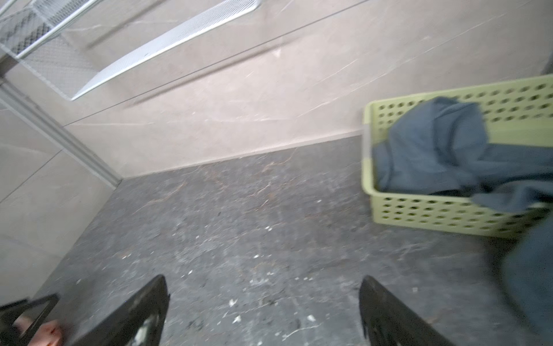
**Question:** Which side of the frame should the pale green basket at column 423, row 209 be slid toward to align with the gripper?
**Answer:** Left

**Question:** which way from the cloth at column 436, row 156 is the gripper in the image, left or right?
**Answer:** Left

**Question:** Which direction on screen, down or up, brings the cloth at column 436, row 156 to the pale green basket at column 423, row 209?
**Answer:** Down

